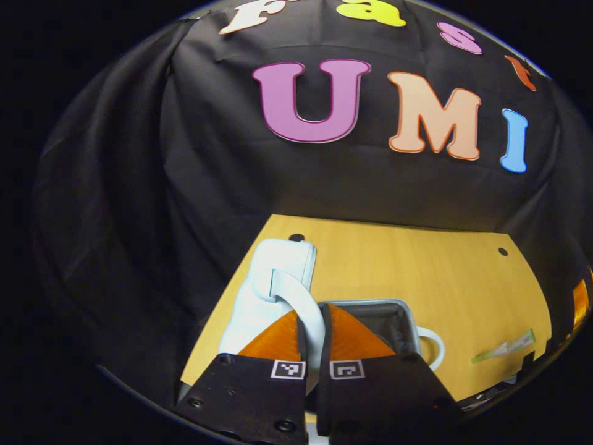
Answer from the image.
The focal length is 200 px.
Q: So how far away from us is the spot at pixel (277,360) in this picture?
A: Approx. 69 millimetres.
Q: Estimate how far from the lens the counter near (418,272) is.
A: Approx. 507 millimetres.
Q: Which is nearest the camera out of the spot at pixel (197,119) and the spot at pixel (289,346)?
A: The spot at pixel (289,346).
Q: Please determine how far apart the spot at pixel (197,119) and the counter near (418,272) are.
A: Approx. 940 millimetres.
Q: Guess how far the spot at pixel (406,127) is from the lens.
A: Approx. 445 millimetres.
